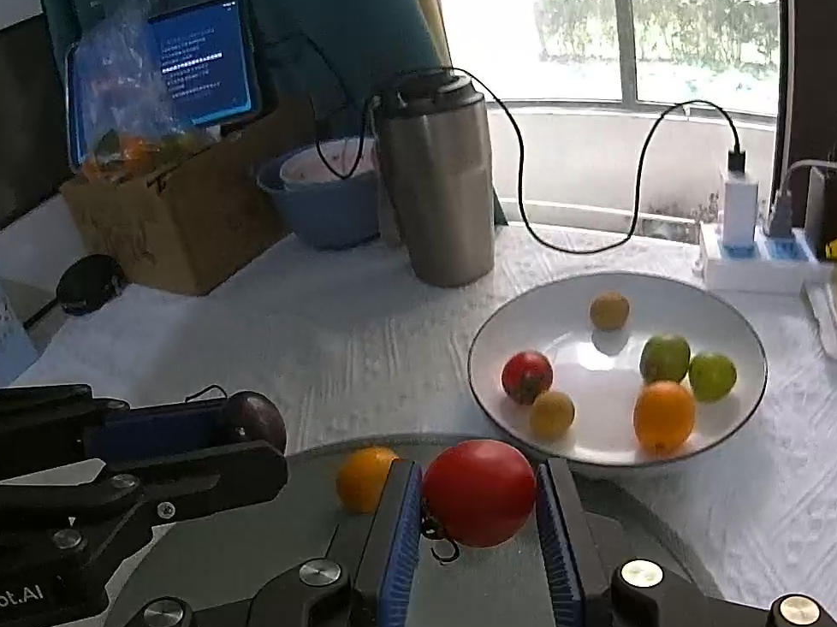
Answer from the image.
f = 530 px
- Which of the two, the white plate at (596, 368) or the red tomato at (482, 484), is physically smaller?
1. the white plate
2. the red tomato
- 2.
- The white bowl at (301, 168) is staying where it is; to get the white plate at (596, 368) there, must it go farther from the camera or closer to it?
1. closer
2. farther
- 2.
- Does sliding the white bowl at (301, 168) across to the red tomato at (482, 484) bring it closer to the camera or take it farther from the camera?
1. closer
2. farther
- 1.
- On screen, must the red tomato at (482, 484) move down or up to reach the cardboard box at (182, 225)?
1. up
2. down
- 1.
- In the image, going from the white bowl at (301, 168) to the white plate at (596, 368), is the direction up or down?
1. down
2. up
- 1.
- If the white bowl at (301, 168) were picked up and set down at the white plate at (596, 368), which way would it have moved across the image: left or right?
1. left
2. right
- 2.
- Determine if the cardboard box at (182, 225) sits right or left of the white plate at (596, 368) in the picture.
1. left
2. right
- 1.
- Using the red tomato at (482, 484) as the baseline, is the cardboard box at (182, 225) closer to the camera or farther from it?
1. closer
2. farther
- 2.
